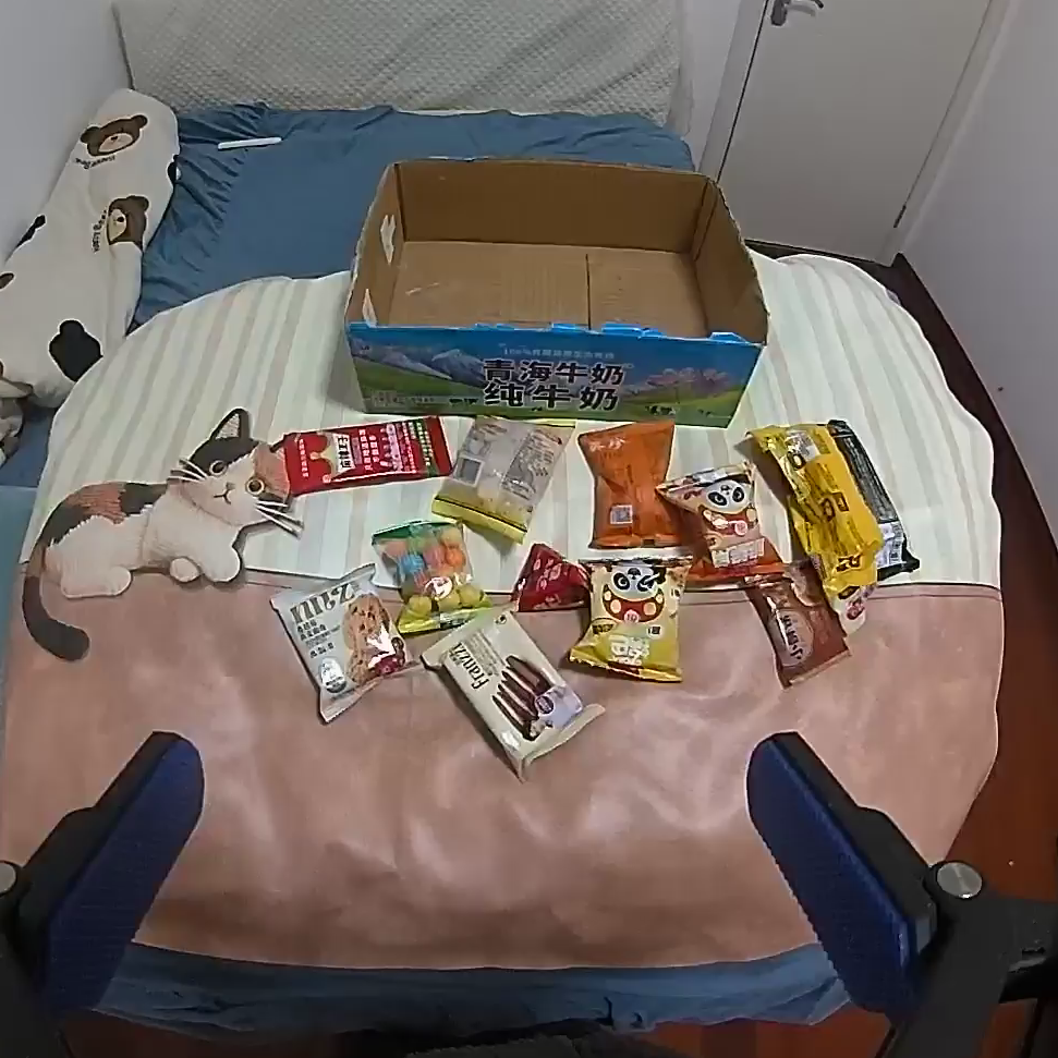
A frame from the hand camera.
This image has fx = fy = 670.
Would shifting the brown pack @ (x=793, y=634) a little to the right in the picture bring it closer to the bear-print bolster there?
A) yes B) no

B)

Counting pixel columns from the left edge, does the bear-print bolster sit in a higher-numbered column than the cookie pack @ (x=348, y=640)?
A) no B) yes

A)

To put a marker next to the yellow panda pack @ (x=631, y=619) on the side nearest the brown pack @ (x=793, y=634), should it go on the left or right of the yellow panda pack @ (x=631, y=619) in the photo?
A) left B) right

B)

Should a rope on the cookie pack @ (x=348, y=640) be pulled rightwards to centre it in the frame?
A) no B) yes

B)

